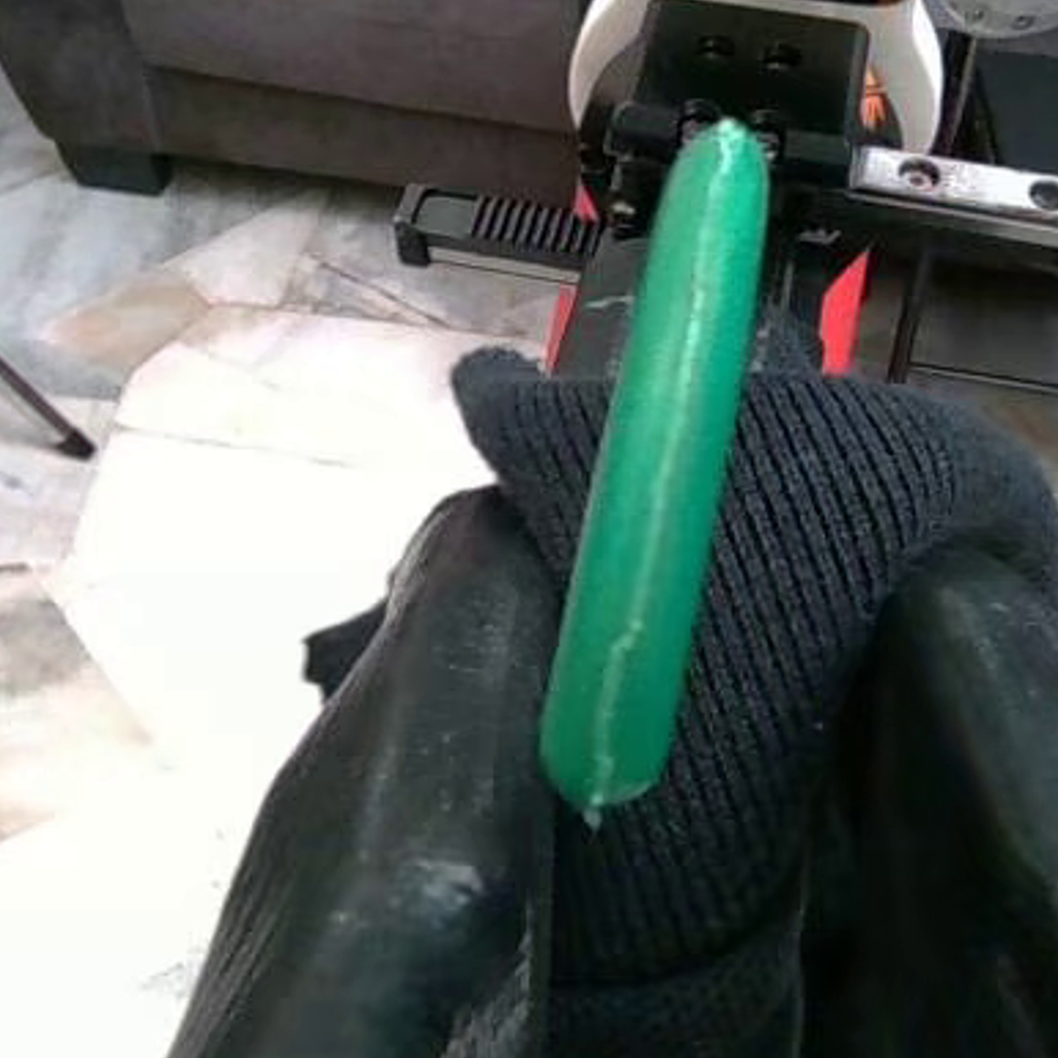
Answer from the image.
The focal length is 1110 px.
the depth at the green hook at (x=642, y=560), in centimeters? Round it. Approximately 7 cm.
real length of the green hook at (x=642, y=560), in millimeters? Approximately 46 mm.
